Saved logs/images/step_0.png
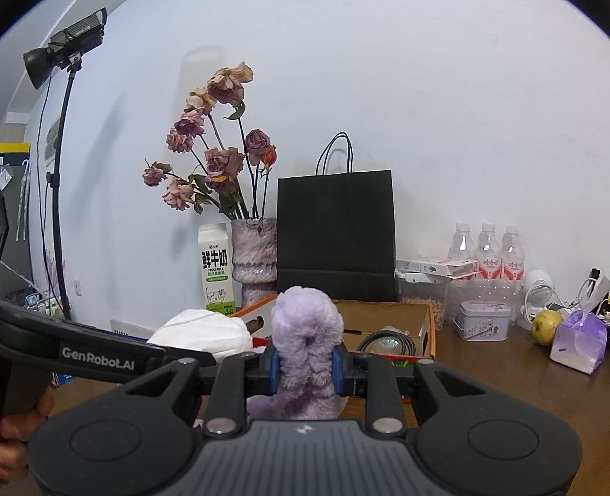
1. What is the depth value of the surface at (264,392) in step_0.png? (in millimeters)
~95 millimetres
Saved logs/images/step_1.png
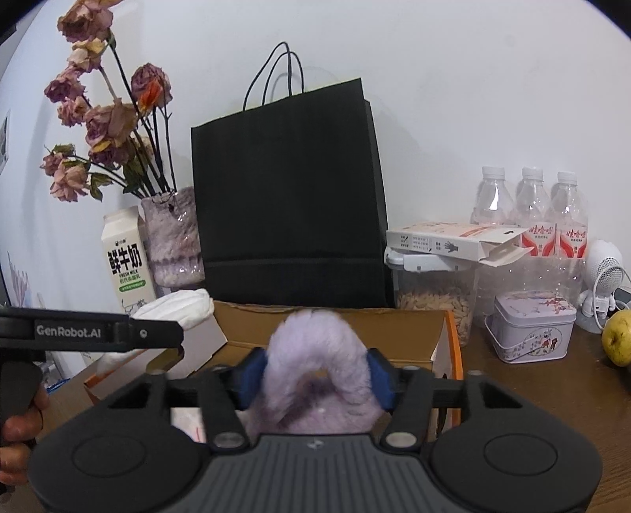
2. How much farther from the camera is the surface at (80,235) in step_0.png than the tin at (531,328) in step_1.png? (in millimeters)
875 millimetres
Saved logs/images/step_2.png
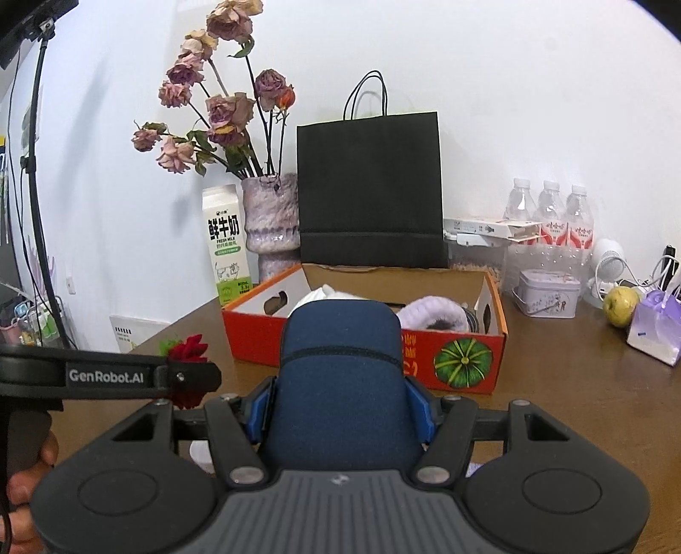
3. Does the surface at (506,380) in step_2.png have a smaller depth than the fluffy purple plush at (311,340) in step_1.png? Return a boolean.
False
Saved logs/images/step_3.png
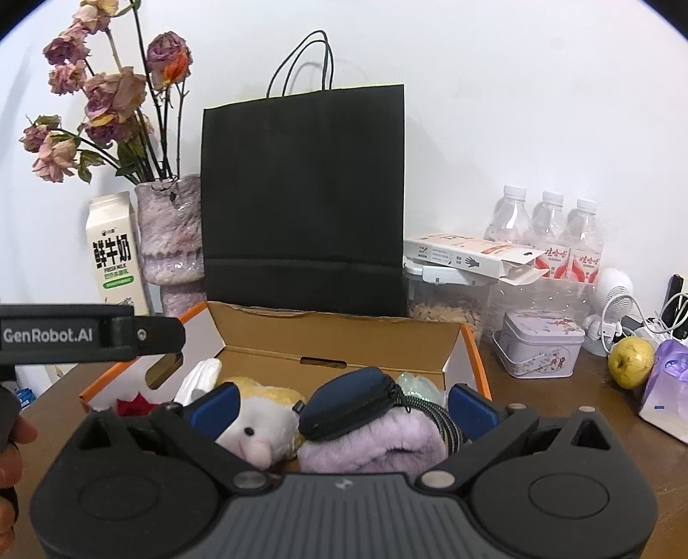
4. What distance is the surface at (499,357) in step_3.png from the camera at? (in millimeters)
~380 millimetres
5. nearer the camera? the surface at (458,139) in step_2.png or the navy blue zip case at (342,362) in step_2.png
The navy blue zip case at (342,362) in step_2.png
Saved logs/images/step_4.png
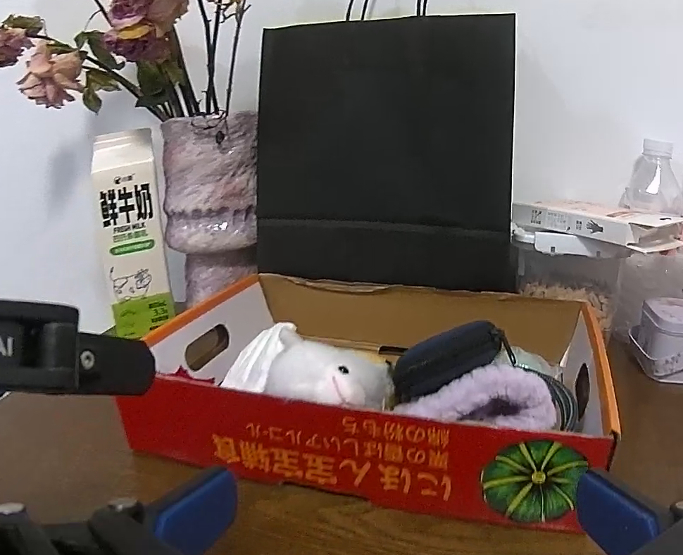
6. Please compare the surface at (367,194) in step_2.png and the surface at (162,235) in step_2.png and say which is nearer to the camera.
The surface at (367,194) in step_2.png
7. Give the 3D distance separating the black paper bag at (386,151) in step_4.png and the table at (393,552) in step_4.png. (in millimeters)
~346 millimetres
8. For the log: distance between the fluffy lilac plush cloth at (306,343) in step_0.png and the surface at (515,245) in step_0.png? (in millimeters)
~603 millimetres
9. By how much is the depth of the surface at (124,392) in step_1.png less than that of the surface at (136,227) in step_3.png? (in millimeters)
320 millimetres
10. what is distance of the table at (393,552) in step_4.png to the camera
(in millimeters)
~253 millimetres
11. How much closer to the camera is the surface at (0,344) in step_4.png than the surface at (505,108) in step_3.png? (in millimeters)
276 millimetres
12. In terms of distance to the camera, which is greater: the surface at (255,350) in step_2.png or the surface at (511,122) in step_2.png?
The surface at (511,122) in step_2.png
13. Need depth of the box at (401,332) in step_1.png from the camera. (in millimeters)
~319 millimetres
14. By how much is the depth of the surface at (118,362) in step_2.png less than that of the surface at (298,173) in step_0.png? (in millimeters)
584 millimetres
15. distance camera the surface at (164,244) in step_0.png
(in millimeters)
~897 millimetres
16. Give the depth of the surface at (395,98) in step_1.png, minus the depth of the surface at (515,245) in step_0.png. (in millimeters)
-150 millimetres
